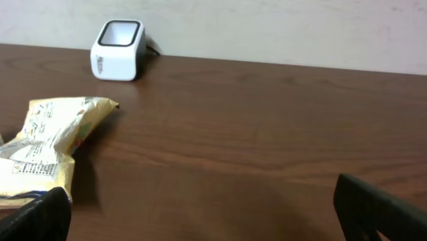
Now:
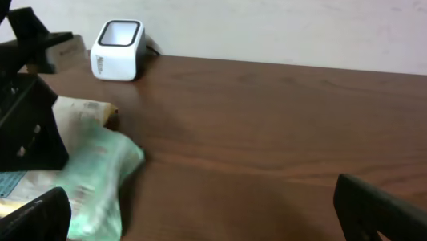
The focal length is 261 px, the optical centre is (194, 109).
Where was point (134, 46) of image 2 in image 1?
[134, 46]
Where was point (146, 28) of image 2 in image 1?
[146, 28]
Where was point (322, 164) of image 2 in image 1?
[322, 164]
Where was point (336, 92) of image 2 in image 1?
[336, 92]
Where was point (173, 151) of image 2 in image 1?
[172, 151]
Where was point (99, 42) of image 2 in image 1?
[99, 42]
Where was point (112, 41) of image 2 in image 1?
[112, 41]
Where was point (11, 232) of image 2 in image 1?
on the gripper
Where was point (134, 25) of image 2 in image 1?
[135, 25]
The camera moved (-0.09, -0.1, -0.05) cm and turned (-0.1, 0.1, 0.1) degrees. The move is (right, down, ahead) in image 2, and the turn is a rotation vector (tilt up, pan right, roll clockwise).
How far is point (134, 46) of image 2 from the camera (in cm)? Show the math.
Same point in image 1: (134, 46)
Lens distortion: small
Corrected for the turn = (134, 46) rotated by (0.1, -0.1, -0.1) degrees = (133, 46)
Disparity in x = 133 - 134 = -1 px, too small to triangulate
Depth by eye ~ 46.9 cm
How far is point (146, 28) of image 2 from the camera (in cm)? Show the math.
Same point in image 1: (146, 28)
Lens distortion: small
Corrected for the turn = (146, 28) rotated by (0.1, -0.1, -0.1) degrees = (145, 28)
Disparity in x = 145 - 146 = -1 px, too small to triangulate
Depth by eye ~ 57.5 cm
